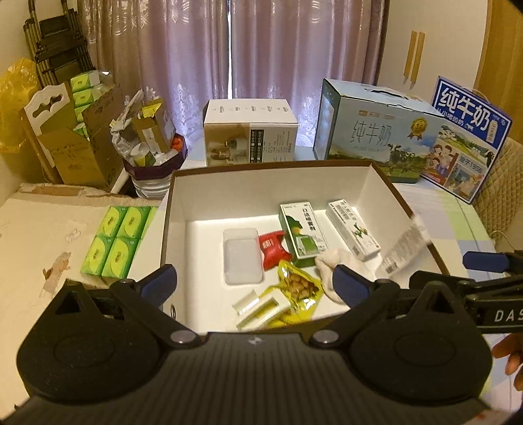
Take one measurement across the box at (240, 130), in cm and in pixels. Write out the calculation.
Actual span ~ 17.8 cm
Endpoints: (204, 133), (297, 127)
Span in pixels = sqrt((297 - 204)**2 + (133 - 127)**2) = 93 px
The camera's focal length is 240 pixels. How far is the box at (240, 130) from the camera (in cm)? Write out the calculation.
Depth = focal length * actual span / span in pixels = 240 * 17.8 / 93 = 45.9 cm
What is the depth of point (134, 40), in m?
1.106
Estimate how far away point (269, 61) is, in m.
1.186
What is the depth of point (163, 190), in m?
1.019
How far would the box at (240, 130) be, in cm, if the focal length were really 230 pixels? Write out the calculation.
Depth = focal length * actual span / span in pixels = 230 * 17.8 / 93 = 44.0 cm
